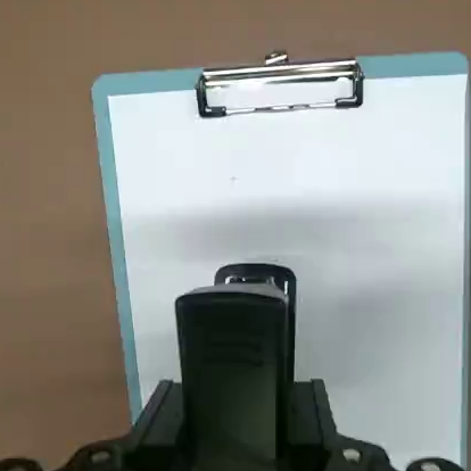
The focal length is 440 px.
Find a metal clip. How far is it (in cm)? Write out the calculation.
Pixel: (280, 85)
Opposite edges: (195, 89), (363, 77)
Span in the image = √((363 - 195)² + (89 - 77)²) = 168 px
True span ≈ 9.6 cm
Depth = focal length · true span / span in the image = 440 · 9.6 / 168 = 25.1 cm
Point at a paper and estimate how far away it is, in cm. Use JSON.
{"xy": [358, 214], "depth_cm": 26.8}
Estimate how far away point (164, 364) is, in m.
0.283
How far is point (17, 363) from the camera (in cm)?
28.4
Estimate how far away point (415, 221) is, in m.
0.269
